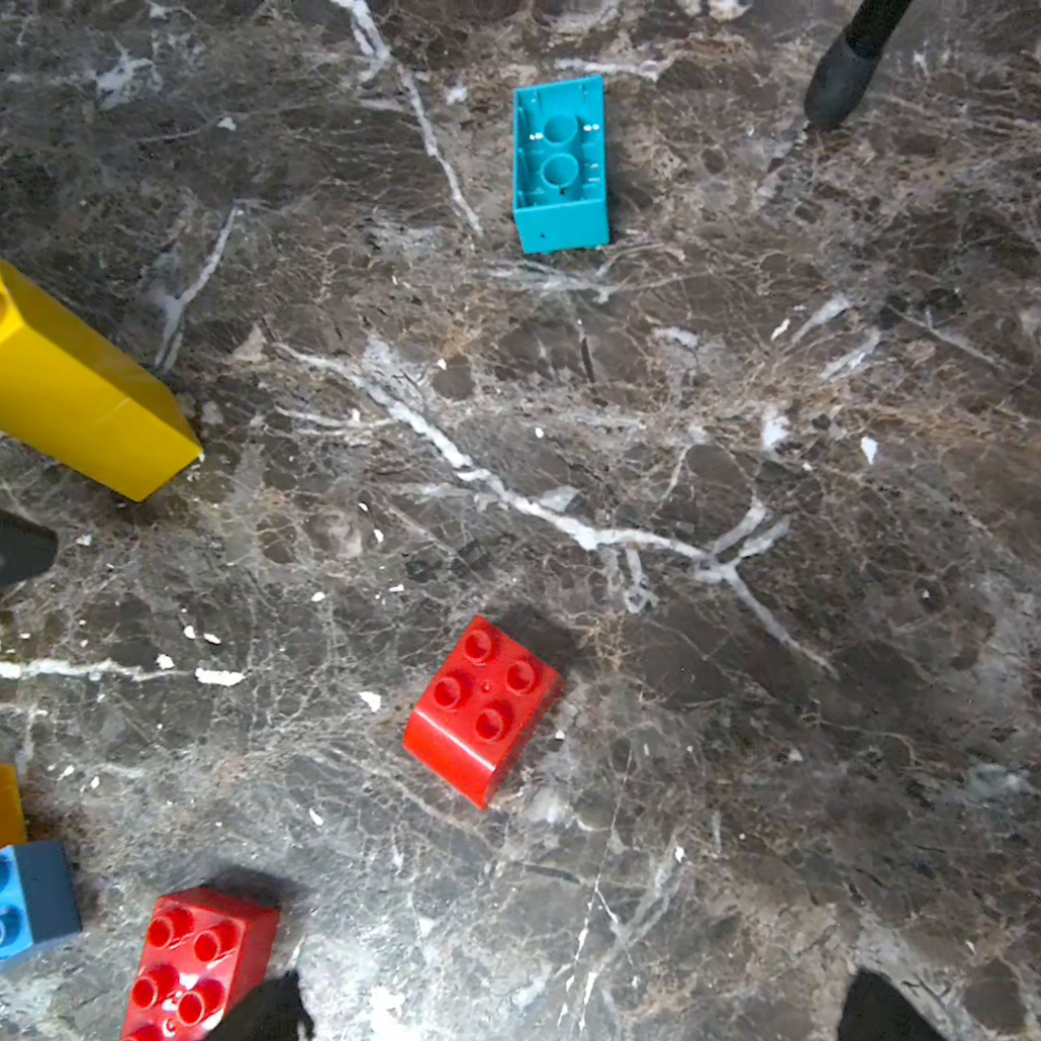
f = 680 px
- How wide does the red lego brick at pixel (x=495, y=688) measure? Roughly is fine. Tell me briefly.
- It's about 3 centimetres across.
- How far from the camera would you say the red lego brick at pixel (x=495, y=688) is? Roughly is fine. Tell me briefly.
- The camera is 21 centimetres from the red lego brick at pixel (x=495, y=688).
